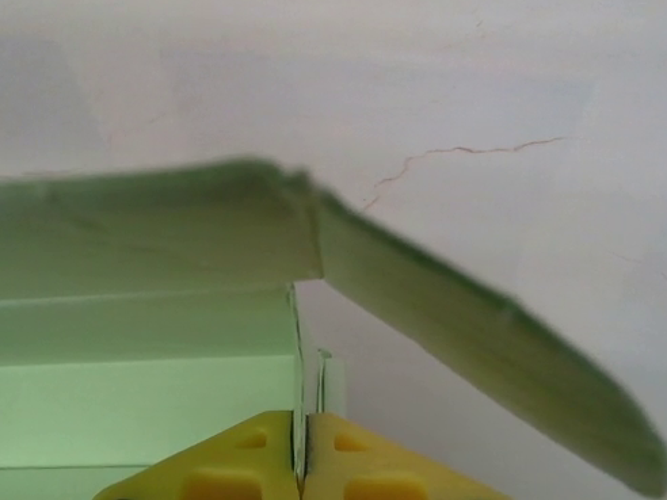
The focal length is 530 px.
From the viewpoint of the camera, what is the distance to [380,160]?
0.249 metres

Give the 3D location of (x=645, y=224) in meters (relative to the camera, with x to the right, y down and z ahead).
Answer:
(0.125, -0.010, 0.222)

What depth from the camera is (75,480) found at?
176 mm

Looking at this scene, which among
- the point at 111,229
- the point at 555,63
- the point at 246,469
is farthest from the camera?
the point at 555,63

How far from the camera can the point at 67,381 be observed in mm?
176

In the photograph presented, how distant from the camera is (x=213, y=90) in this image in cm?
28.6

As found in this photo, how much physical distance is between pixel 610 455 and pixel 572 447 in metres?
0.011

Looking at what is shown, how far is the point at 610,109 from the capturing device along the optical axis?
26.4 cm

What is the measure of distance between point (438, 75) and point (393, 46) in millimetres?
35

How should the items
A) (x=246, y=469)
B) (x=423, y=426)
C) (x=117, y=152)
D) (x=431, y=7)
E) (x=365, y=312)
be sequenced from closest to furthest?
(x=246, y=469) < (x=423, y=426) < (x=365, y=312) < (x=117, y=152) < (x=431, y=7)

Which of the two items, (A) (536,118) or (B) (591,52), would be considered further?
(B) (591,52)

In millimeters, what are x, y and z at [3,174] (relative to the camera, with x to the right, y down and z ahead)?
(-165, -38, 253)

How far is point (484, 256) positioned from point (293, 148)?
10.3 cm

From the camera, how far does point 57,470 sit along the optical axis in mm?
179

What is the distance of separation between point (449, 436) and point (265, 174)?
0.455ft

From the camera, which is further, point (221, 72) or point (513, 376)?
point (221, 72)

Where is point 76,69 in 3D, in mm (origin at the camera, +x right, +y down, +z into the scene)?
(-152, -107, 305)

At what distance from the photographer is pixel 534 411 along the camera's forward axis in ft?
0.581

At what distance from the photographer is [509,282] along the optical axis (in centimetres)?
20.7

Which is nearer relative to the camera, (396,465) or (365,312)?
(396,465)

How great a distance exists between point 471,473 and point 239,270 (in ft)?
0.365

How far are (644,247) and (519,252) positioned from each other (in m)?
0.048

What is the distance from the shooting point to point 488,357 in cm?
18.9
